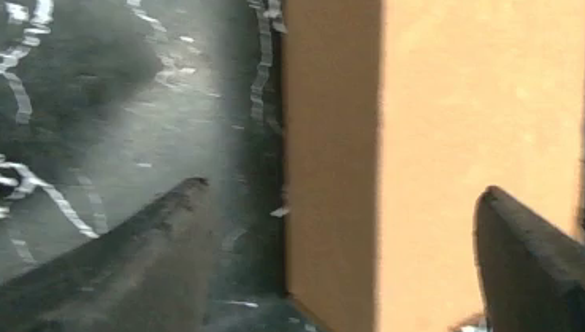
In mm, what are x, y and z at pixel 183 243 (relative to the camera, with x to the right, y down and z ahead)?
(-20, 14, 131)

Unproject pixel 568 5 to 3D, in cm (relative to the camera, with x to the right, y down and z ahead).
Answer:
(8.8, -5.1, 20.8)

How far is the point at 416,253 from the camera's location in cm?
19.9

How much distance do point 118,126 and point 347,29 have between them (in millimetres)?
69

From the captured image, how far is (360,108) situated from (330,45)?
21mm

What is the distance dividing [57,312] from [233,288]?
0.504 feet

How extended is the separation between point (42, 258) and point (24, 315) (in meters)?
0.120

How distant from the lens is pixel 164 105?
0.659 ft

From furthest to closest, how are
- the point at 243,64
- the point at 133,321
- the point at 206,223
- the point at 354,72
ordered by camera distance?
the point at 243,64
the point at 354,72
the point at 206,223
the point at 133,321

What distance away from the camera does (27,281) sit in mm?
96

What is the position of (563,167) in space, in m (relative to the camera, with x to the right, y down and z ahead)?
(0.094, 0.001, 0.231)

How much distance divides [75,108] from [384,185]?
0.279 ft

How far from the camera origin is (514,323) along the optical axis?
0.118m

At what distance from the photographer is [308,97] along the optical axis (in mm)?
208

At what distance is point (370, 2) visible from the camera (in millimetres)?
172

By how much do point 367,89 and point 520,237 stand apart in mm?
79

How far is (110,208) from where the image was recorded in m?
0.201

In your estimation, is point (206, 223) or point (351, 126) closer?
point (206, 223)

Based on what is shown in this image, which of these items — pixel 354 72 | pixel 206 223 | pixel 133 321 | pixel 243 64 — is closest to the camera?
pixel 133 321

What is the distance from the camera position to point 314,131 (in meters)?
0.209

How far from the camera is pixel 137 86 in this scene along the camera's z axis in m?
0.195

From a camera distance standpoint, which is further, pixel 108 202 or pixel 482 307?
pixel 482 307

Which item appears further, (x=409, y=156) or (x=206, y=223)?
(x=409, y=156)
